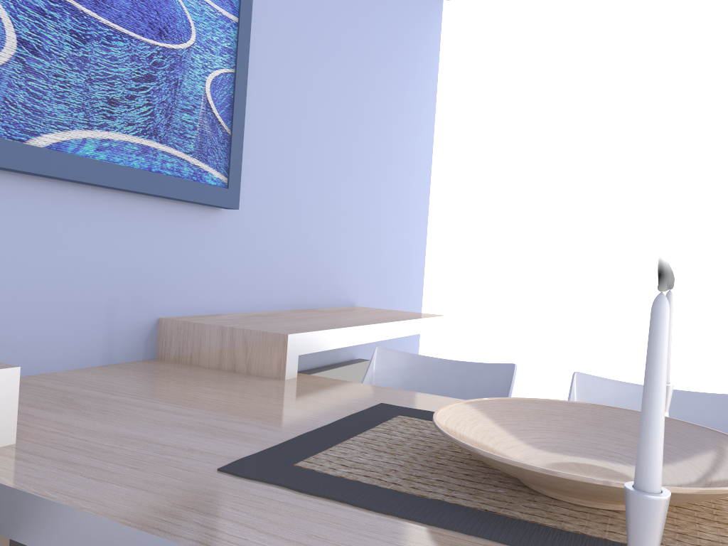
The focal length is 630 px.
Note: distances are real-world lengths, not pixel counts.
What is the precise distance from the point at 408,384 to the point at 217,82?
3.62 ft

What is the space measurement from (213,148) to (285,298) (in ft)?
2.43

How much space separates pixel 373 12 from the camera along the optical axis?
300 centimetres

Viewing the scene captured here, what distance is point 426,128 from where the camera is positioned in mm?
3702

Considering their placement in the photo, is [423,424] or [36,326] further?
[36,326]

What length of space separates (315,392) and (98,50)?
995 mm

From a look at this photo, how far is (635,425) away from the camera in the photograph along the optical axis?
114cm

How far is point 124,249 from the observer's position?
1749 mm

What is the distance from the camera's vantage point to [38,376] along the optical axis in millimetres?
1513

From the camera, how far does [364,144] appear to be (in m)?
3.01

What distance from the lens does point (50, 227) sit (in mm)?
1543

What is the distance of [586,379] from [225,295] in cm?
119

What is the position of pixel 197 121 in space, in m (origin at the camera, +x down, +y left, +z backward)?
(-0.45, 0.50, -1.88)

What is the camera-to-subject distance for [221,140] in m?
1.98

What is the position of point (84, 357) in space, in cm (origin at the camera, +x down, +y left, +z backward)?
(22, 73, -165)

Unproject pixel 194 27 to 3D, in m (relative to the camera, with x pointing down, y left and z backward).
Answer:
(-0.72, 0.50, -1.84)

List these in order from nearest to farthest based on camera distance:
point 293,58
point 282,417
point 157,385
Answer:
point 282,417 < point 157,385 < point 293,58

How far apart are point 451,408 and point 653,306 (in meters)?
0.56

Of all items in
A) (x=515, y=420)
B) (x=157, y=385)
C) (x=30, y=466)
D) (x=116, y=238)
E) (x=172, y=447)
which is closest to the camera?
(x=30, y=466)

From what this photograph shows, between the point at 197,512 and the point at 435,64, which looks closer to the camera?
the point at 197,512

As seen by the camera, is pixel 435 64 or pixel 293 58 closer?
pixel 293 58

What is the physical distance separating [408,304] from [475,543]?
290cm

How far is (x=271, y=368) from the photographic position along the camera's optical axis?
1701 mm
